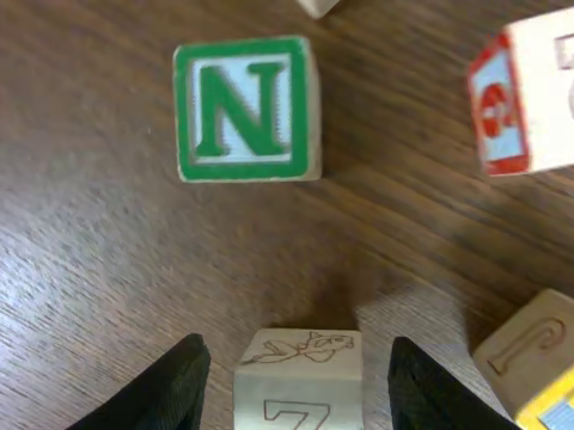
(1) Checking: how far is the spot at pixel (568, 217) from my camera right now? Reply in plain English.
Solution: It's 4.1in away.
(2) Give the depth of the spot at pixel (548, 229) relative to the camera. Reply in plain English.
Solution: 4.1in or so.
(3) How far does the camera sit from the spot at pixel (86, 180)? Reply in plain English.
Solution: I'd say 4.9in.
